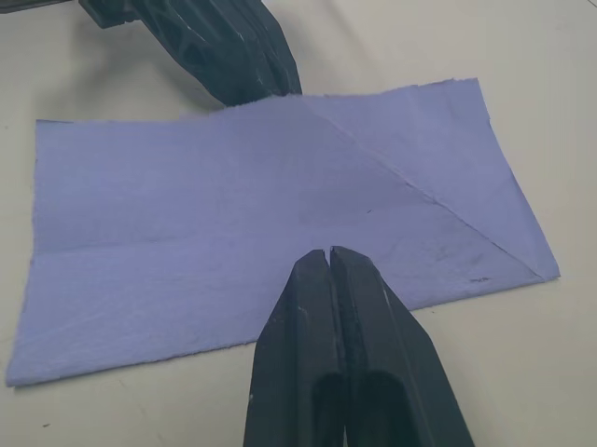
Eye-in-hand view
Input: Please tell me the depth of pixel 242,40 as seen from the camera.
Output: I'd estimate 11.9 cm.
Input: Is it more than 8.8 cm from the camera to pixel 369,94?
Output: Yep
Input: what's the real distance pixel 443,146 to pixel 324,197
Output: Looks like 5.2 cm.
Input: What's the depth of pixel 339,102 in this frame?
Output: Pixel 339,102 sits about 13.8 cm away.
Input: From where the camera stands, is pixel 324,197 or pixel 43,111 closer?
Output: It looks like pixel 324,197 is nearer.
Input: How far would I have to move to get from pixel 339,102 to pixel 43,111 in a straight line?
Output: I get 11.4 cm.
